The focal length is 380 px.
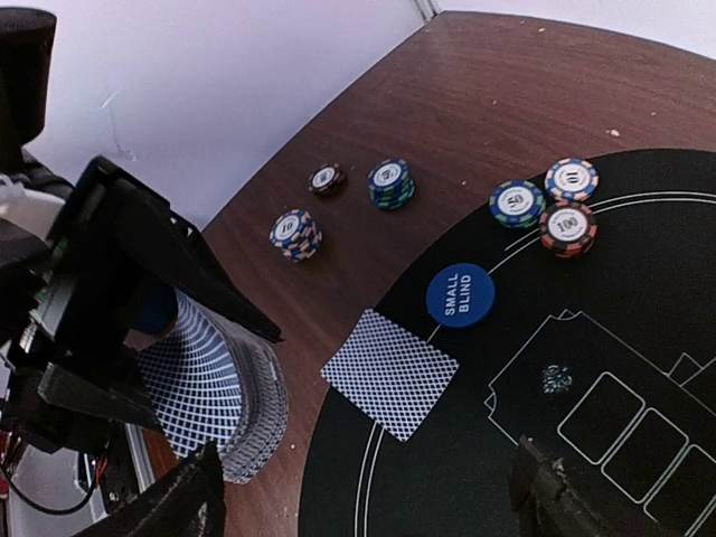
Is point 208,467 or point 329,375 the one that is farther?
point 329,375

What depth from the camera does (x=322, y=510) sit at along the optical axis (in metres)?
0.218

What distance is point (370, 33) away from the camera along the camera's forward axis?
1.715ft

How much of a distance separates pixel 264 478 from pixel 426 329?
0.168m

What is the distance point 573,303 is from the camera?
0.699 ft

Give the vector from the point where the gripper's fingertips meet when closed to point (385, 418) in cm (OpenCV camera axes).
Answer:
(1.2, 4.5, 14.0)

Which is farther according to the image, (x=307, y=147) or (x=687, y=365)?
(x=307, y=147)

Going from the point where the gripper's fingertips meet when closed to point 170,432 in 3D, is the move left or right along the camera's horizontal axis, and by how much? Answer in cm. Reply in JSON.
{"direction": "left", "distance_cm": 7.2}

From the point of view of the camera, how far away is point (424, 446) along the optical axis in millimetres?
213

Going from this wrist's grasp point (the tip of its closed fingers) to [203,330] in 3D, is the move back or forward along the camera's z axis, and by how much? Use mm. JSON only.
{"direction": "forward", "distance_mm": 29}

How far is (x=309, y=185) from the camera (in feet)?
1.348

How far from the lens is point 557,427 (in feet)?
0.596

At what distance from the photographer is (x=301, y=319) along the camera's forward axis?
1.042ft

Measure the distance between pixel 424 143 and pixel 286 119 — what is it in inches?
10.29

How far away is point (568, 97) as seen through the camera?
0.300m

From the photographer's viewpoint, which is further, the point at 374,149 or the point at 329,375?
the point at 374,149

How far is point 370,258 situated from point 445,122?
165 mm

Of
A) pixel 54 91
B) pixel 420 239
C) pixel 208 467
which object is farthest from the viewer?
pixel 54 91

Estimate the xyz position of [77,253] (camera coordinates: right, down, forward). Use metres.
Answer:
(-0.108, -0.005, 0.115)

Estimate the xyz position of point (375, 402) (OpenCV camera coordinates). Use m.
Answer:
(0.008, 0.091, 0.242)

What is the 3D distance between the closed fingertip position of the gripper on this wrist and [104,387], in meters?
0.107

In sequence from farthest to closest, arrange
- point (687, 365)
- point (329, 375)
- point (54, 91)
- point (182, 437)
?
point (54, 91) > point (329, 375) > point (687, 365) > point (182, 437)

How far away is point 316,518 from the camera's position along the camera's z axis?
0.216 metres

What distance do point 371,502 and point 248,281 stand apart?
248mm

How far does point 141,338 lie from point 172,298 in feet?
0.262

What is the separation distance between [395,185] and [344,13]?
35.5 centimetres

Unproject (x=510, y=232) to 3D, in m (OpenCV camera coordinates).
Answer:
(0.107, -0.024, 0.261)
